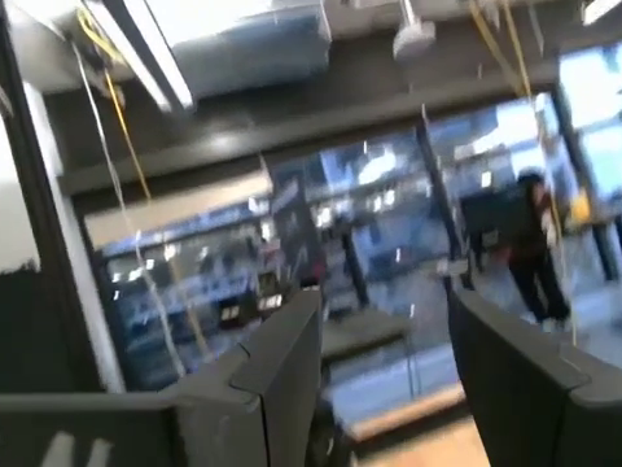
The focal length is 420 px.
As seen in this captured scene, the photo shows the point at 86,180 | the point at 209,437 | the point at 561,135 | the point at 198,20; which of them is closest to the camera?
the point at 209,437

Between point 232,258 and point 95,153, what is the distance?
142.2cm

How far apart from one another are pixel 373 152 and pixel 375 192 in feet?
1.214

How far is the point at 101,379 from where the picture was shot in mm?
821

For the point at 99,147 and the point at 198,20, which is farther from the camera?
the point at 99,147

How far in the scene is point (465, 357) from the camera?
0.295 ft

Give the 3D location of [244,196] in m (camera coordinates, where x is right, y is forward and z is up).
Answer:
(-0.572, 3.756, 0.324)

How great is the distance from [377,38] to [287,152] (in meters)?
1.365

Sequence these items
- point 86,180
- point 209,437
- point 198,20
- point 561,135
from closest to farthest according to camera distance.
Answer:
point 209,437 < point 198,20 < point 86,180 < point 561,135

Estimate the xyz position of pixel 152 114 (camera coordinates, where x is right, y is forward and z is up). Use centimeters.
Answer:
(-133.5, 370.1, 100.8)

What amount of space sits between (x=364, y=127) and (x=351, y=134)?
0.137 metres

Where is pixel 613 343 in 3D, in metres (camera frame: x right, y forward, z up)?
(2.290, 2.953, -0.830)

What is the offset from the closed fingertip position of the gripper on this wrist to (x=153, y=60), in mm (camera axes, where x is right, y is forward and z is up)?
(-812, 2098, 896)

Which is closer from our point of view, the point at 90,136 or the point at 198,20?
the point at 198,20

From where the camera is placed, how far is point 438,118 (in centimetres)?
386.9

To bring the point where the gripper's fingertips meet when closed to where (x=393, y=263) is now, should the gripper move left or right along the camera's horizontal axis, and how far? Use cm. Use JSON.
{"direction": "right", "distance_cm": 72.8}

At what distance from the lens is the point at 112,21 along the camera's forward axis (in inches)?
74.46

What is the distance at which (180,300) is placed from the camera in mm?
3676

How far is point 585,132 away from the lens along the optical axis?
12.906ft

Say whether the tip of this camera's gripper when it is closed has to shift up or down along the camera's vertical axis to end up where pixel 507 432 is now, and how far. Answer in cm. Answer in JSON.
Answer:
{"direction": "down", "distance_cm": 1.7}

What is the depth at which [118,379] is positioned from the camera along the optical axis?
3.500m

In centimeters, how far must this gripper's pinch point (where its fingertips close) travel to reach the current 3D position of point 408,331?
119.0

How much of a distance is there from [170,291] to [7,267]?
1124 millimetres

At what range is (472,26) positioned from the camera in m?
3.896

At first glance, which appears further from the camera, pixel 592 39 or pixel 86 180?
pixel 592 39

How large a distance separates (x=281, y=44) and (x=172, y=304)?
2.295m

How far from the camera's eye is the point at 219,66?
132.95 inches
